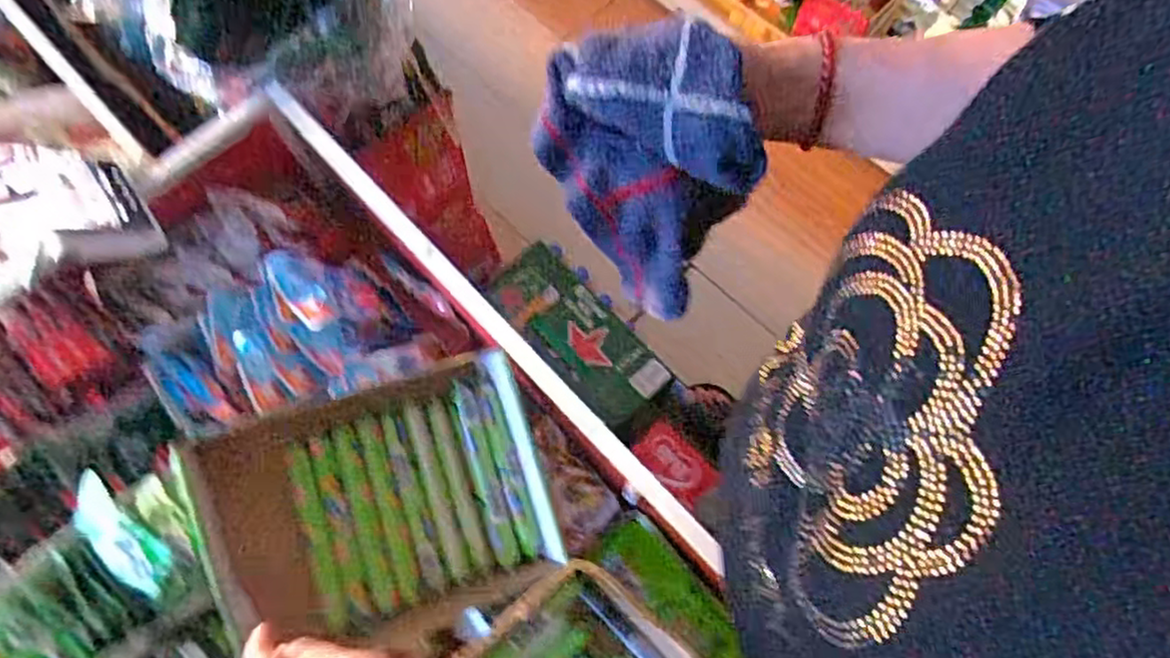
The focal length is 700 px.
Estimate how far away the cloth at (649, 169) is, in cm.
39.7
